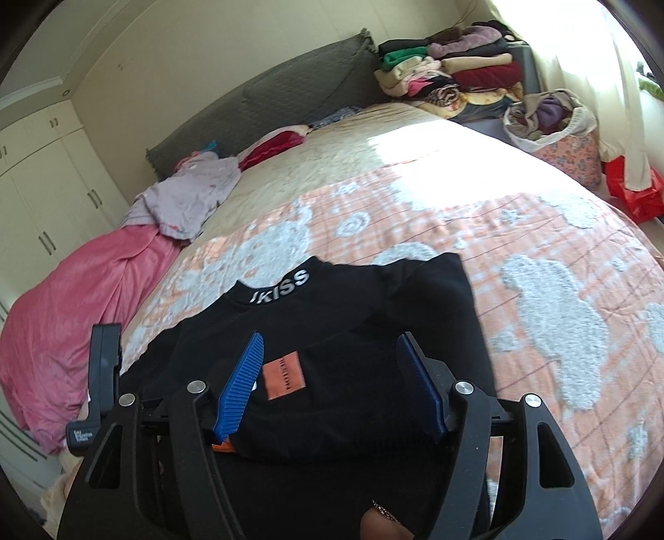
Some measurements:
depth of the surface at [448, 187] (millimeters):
383
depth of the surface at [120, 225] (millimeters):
723
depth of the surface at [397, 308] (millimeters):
228
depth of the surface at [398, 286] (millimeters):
255
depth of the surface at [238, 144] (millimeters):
1745
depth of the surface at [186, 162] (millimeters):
1392
